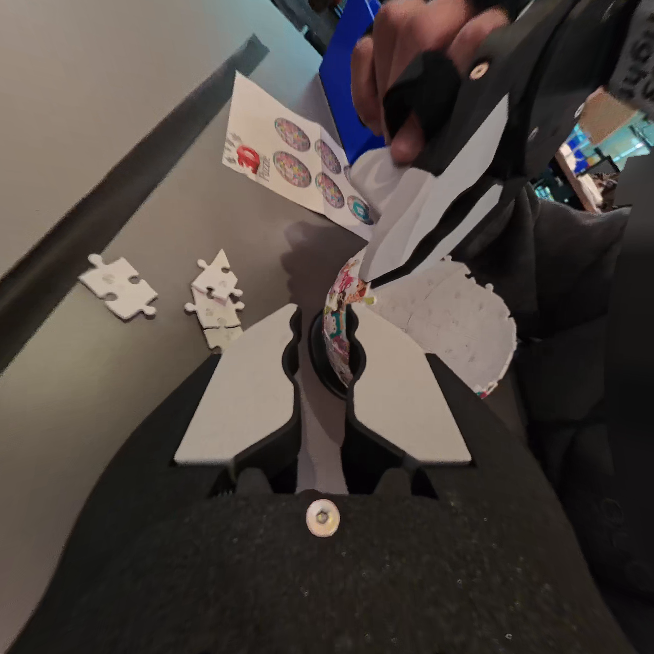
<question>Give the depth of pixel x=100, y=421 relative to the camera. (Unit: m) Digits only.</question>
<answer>0.132</answer>
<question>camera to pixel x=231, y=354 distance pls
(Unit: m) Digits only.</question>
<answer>0.093</answer>
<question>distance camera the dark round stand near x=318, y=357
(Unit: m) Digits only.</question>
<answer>0.221</answer>
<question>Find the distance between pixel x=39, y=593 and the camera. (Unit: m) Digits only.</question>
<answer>0.104</answer>
